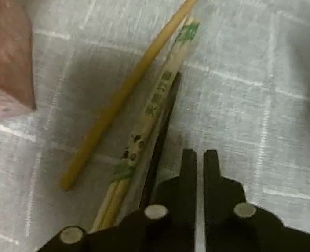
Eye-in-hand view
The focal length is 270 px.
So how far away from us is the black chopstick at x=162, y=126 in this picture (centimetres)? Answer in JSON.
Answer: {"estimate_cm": 16.9}
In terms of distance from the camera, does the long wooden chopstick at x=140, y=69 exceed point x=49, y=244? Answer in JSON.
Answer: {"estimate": true}
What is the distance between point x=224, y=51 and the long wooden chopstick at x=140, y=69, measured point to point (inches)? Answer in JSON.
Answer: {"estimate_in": 2.4}
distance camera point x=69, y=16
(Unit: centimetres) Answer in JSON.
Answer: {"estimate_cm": 17.9}
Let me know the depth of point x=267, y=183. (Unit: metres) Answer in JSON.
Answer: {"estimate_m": 0.168}
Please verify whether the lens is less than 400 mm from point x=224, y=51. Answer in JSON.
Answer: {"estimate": true}
